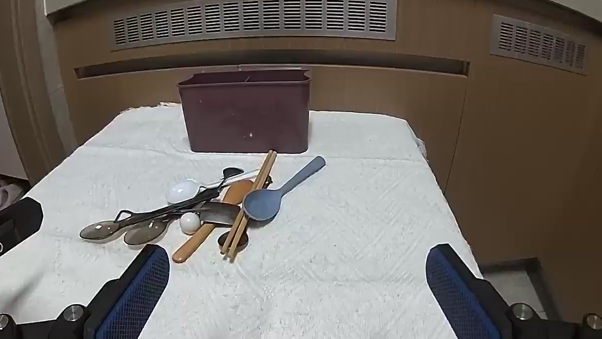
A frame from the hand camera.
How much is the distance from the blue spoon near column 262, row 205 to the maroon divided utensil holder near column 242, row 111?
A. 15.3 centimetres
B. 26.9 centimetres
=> A
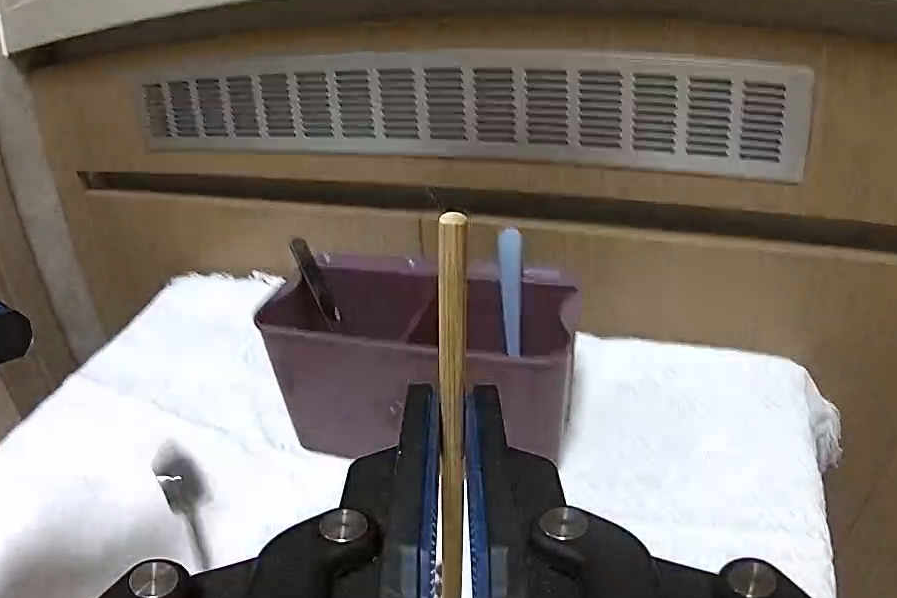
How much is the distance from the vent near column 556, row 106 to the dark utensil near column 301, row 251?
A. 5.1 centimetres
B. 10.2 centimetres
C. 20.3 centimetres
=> C
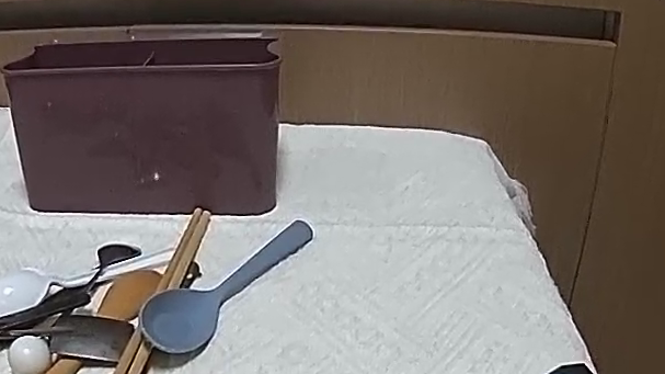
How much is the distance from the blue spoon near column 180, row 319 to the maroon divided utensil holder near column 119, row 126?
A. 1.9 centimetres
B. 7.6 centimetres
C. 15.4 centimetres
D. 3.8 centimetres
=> C
